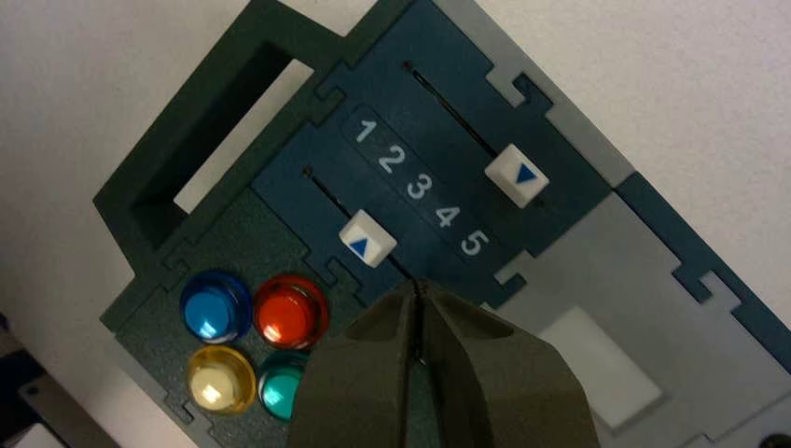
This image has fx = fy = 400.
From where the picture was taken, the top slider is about 13 centimetres away.
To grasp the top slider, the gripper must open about 2 centimetres.
